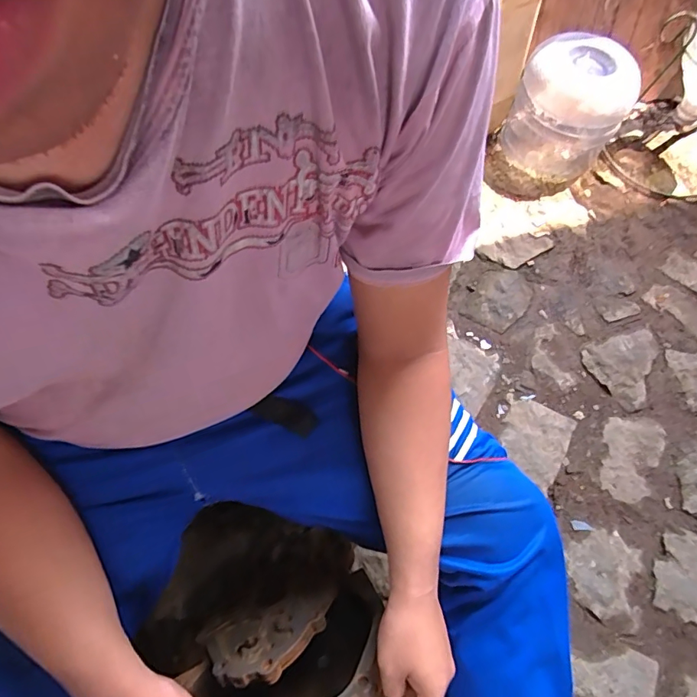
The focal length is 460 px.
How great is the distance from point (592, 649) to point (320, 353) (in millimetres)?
702

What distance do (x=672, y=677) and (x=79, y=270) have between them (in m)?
1.000

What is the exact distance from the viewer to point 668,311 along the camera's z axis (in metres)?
1.054

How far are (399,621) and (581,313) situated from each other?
0.842 m

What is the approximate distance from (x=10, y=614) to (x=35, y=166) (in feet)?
1.269

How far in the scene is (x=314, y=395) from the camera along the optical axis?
49.9cm

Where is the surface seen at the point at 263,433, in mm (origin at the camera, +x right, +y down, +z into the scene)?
(-87, 88, 477)

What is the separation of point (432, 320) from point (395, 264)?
0.246 ft

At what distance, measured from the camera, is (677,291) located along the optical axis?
1072 mm

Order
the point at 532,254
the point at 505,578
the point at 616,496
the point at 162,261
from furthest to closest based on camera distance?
the point at 532,254 → the point at 616,496 → the point at 505,578 → the point at 162,261

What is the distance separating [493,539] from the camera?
0.487m

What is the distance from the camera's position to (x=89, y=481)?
467 millimetres

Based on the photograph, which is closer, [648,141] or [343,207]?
[343,207]

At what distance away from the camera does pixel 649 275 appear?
42.63 inches

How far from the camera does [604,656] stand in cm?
73.3

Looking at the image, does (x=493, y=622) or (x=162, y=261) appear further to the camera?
(x=493, y=622)

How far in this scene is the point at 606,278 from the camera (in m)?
1.064

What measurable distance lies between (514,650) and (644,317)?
2.699ft

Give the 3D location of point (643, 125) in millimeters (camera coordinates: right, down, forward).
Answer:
(846, -639, 1315)

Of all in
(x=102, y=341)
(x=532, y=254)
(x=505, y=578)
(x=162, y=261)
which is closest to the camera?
(x=162, y=261)

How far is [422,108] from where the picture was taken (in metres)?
0.256

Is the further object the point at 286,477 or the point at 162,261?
the point at 286,477

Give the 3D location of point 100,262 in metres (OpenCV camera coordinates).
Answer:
(-0.123, -0.043, 0.237)
